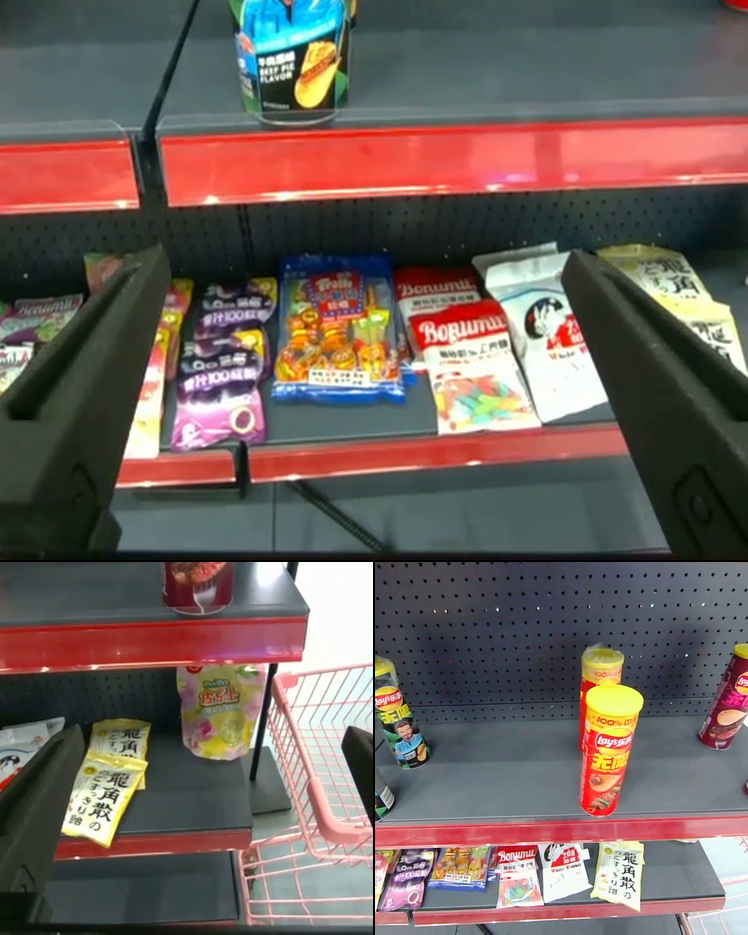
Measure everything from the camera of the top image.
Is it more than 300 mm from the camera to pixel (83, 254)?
yes
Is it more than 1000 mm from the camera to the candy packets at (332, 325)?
no
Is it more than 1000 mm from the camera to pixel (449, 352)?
no
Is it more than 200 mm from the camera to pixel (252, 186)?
yes
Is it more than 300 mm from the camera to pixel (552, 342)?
yes
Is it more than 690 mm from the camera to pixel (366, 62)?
no
